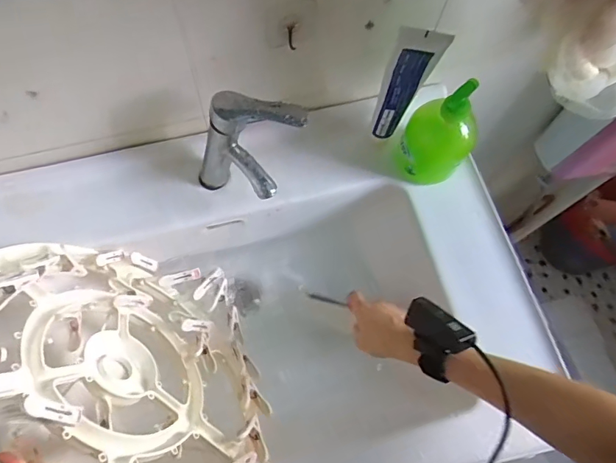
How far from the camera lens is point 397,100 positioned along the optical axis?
54.8 cm

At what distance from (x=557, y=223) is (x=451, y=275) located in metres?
0.893

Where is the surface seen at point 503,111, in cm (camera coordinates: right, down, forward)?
(37.6, -23.1, 91.4)

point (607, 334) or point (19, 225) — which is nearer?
point (19, 225)

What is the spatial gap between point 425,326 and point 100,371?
0.345 metres

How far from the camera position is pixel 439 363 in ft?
1.613

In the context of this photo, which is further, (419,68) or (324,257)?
(324,257)

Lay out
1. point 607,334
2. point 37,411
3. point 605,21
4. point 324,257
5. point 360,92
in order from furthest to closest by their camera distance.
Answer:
point 607,334 → point 324,257 → point 360,92 → point 605,21 → point 37,411

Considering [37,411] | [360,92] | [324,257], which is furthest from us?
[324,257]

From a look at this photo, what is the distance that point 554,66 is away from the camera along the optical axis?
41.3cm

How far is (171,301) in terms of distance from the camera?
62.2 cm

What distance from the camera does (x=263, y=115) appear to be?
0.499 meters

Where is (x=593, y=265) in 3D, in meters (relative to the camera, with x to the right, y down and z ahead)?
(0.800, 0.094, 1.353)

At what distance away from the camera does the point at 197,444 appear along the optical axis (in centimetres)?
48.7

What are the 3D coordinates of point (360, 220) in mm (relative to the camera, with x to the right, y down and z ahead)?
(73, -16, 646)

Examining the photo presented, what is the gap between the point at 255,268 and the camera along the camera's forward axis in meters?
0.713

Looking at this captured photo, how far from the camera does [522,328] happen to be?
0.586 metres

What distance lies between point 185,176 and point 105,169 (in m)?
0.120

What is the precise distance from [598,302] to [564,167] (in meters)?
0.640

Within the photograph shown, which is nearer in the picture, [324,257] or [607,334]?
[324,257]

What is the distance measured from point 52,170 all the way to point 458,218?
1.862ft

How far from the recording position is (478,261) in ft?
2.028

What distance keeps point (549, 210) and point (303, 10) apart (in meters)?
0.825
